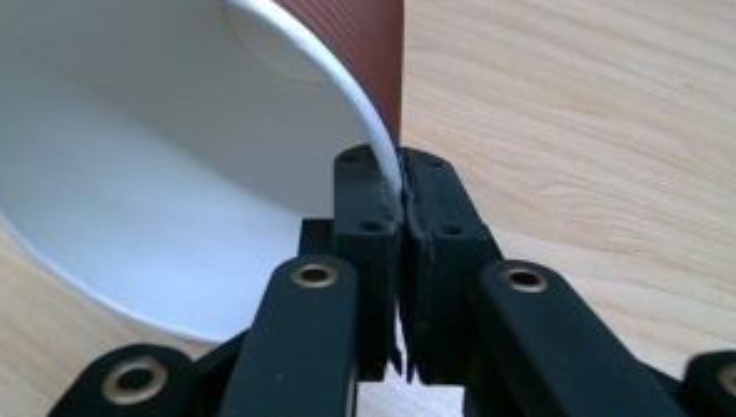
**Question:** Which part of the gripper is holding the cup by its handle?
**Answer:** None; the jaws grip its rim.

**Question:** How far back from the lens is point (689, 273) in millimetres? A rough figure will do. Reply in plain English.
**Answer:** The photo places point (689, 273) at a depth of 254 mm.

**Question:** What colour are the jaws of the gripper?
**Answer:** Black

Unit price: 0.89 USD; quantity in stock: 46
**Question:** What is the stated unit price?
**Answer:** 0.89 USD

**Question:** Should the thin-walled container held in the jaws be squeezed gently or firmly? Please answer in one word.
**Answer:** Gently

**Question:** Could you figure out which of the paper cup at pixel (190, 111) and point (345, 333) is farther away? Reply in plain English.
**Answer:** In terms of distance to the camera, between the paper cup at pixel (190, 111) and point (345, 333) the larger belongs to the paper cup at pixel (190, 111).

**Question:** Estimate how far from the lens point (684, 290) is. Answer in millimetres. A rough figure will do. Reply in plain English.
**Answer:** From the viewpoint of this photo, point (684, 290) is 247 mm away.

